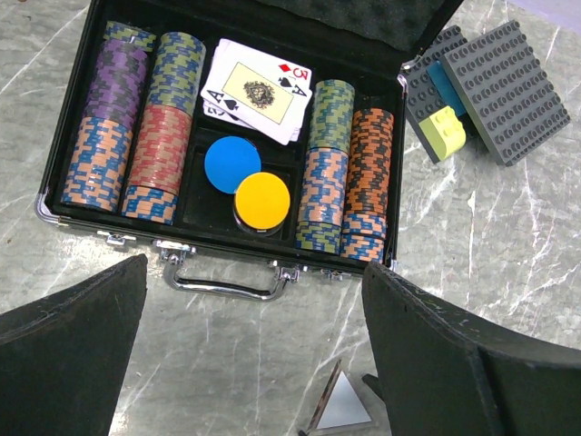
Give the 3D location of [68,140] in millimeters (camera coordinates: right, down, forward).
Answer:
(-168, -59, 286)

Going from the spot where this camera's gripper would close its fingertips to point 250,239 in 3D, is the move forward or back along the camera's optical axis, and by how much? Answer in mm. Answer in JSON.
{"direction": "forward", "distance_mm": 183}

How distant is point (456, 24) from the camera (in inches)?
19.35

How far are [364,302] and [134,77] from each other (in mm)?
260

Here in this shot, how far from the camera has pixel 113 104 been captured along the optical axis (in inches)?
11.44

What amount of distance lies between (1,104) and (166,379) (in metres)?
0.26

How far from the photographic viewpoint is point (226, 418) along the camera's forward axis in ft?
1.07

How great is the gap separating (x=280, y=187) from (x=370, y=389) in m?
0.21

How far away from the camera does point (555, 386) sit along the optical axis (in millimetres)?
51

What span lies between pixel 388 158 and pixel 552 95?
0.24m

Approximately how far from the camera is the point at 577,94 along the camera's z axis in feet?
1.79

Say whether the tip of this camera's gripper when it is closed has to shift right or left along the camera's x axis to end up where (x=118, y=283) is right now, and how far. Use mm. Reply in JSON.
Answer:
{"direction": "left", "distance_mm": 39}

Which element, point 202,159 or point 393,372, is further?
point 202,159

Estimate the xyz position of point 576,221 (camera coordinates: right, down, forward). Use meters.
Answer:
(0.358, 0.004, 0.506)

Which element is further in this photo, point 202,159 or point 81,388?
point 202,159

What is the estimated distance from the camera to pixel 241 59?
0.35 metres

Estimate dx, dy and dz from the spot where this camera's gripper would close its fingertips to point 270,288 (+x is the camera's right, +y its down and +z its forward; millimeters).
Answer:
(-4, 46, 208)

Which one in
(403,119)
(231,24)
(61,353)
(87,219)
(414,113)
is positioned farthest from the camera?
(414,113)

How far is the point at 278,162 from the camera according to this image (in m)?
0.36

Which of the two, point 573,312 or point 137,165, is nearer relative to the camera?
point 137,165

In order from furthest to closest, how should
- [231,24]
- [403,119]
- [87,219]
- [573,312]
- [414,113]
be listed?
[573,312] → [414,113] → [403,119] → [231,24] → [87,219]

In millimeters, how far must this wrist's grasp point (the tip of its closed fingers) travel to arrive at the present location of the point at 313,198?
197

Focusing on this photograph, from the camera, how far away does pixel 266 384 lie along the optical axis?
0.34 metres

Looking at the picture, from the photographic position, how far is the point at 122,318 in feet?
0.40

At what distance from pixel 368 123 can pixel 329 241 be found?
0.397 feet

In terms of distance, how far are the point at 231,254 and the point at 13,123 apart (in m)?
0.21

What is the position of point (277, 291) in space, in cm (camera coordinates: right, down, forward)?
(-1.2, 6.5, 35.1)
